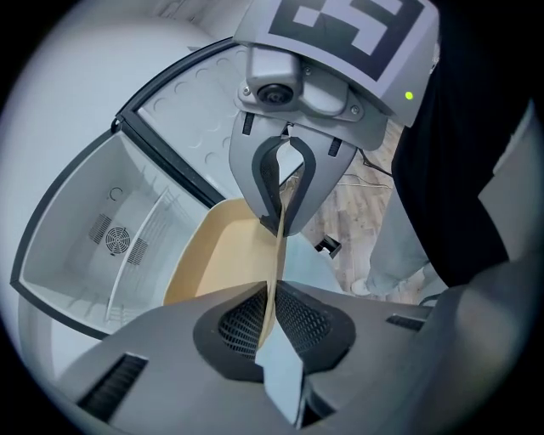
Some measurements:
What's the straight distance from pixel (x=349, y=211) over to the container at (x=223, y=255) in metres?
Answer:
1.16 m
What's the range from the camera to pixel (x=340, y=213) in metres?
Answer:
1.08 m
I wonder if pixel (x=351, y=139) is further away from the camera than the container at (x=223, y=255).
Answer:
No
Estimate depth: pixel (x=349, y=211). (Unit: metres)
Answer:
1.05 m
